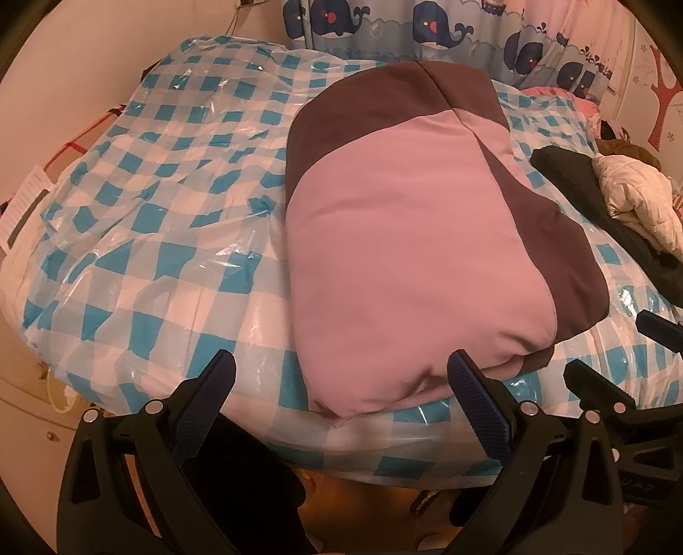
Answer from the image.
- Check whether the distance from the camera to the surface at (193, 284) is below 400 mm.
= yes
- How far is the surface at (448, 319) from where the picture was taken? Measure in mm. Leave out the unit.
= 136
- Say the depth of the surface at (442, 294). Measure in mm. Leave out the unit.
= 142
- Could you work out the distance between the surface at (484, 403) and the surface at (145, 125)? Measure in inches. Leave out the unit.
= 33.8
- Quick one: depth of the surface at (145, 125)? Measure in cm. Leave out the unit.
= 48.7
